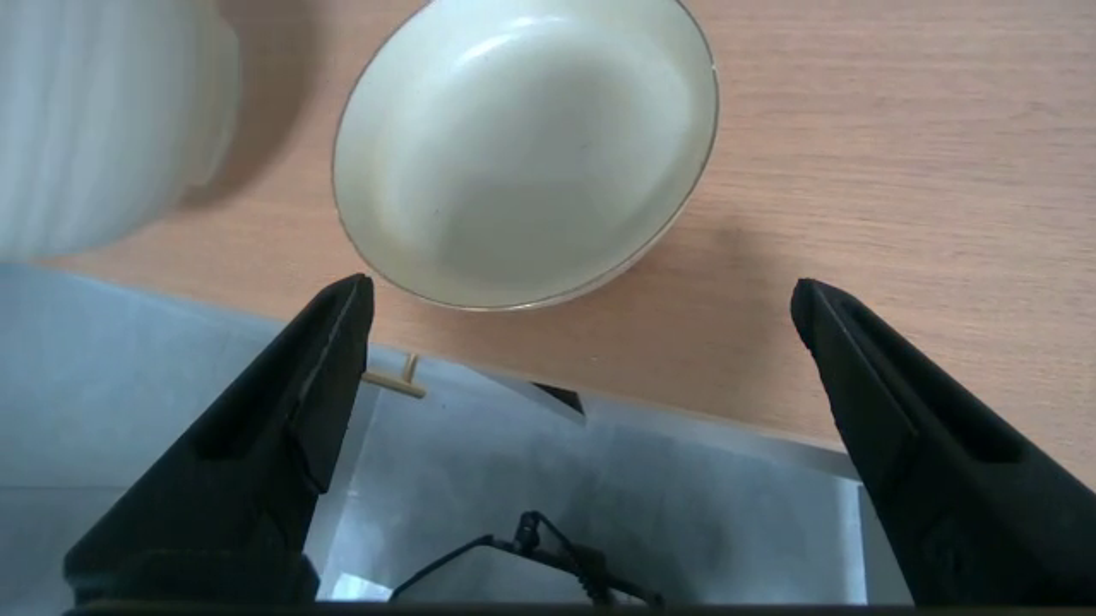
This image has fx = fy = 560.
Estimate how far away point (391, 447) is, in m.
1.06
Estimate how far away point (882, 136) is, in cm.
20.4
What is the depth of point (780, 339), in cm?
18.7
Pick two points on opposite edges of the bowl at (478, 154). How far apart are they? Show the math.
Real size ≈ 14.0 cm
Opposite edges: (334, 154), (708, 154)
Apparent size = 708 − 334 = 374 px
